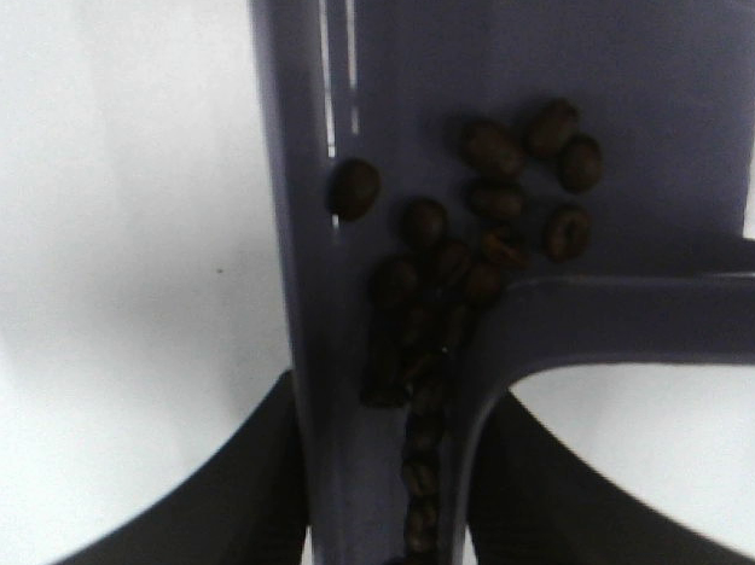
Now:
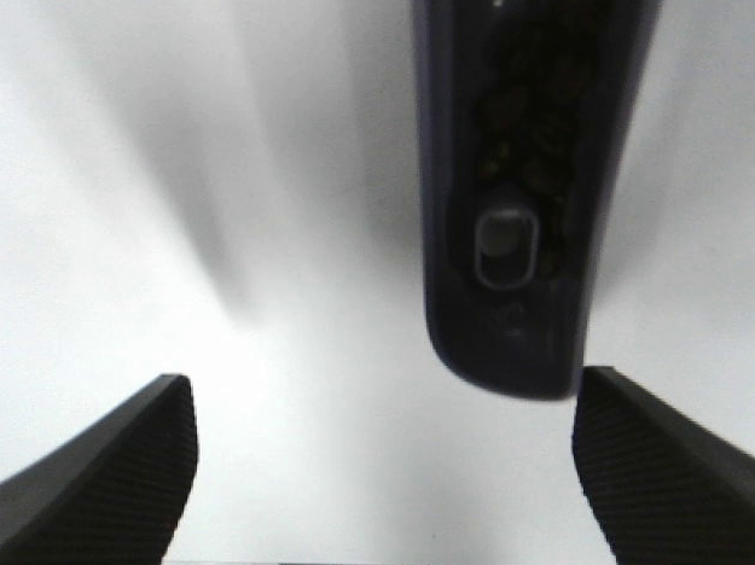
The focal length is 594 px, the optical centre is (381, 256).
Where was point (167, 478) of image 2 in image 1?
on the gripper
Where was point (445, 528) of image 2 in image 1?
out of view
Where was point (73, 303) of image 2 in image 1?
out of view
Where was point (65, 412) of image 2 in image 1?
out of view
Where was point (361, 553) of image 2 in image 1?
out of view
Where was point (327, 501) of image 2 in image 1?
out of view
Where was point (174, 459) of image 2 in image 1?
on the gripper
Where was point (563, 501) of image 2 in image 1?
out of view
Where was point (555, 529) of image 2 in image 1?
out of view
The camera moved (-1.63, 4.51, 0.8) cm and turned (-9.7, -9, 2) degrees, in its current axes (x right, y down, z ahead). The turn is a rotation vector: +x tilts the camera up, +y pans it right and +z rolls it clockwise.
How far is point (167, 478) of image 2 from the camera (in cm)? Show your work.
In image 1: it moves with the camera, so can't triangulate
Estimated depth ≈ 10.4 cm
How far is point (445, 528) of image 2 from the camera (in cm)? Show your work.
In image 1: out of view, so can't triangulate
Estimated depth ≈ 22.9 cm
